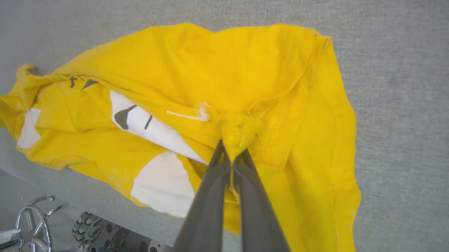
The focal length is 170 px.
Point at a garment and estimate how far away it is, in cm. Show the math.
Position in the image: (218, 70)
Edges: (179, 217), (181, 24)
Apparent size = √((181 − 179)² + (217 − 24)²) = 193 px
Actual size ≈ 15.5 cm
Distance from the camera = focal length × actual size / apparent size = 170 × 15.5 / 193 = 13.7 cm
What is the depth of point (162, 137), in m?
0.129
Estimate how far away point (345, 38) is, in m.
0.115
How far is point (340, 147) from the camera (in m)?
0.110
